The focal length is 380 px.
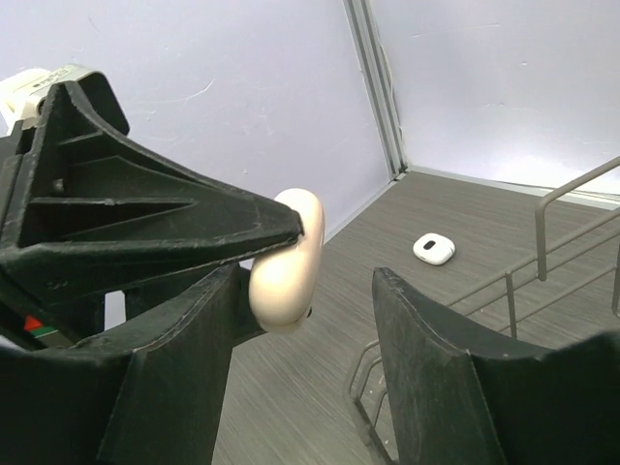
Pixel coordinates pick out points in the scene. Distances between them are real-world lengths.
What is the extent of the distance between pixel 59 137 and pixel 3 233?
5.3cm

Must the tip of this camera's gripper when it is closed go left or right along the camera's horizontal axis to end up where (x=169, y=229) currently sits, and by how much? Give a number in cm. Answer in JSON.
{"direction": "left", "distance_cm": 4.3}

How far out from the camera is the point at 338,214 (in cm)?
74.9

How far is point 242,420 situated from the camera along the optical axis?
17.26 inches

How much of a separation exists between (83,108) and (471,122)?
0.612 meters

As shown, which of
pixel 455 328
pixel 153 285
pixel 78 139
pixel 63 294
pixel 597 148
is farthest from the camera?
pixel 597 148

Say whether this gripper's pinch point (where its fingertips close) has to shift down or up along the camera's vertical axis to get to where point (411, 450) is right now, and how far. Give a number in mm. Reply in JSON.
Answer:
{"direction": "down", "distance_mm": 37}

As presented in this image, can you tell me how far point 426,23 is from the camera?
0.578 meters

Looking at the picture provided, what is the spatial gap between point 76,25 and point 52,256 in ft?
1.434

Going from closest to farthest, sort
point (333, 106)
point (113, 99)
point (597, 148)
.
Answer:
point (113, 99) < point (597, 148) < point (333, 106)

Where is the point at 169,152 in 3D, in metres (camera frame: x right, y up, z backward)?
(-0.196, 0.109, -0.519)

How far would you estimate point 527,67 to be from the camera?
1.668 ft

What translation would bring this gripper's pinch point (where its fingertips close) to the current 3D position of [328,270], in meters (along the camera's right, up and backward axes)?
(0.030, -0.042, -0.442)

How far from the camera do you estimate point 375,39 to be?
2.137 ft

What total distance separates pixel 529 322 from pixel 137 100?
53.3cm

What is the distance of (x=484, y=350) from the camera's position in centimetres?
7.0

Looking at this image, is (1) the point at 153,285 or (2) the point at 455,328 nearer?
(2) the point at 455,328

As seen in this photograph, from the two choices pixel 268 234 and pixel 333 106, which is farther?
pixel 333 106

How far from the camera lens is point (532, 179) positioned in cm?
60.3

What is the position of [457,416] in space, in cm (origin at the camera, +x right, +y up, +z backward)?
(2.5, -3.1, -6.4)

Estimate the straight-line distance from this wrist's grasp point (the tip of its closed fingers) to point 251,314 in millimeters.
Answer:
29

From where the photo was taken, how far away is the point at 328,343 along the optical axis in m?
0.483

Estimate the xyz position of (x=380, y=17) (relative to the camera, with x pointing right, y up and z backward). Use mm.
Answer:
(116, 361, -634)

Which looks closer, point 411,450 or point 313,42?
point 411,450

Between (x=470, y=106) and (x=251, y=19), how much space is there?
0.363 meters

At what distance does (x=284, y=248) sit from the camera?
0.411 feet

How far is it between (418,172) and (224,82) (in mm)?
388
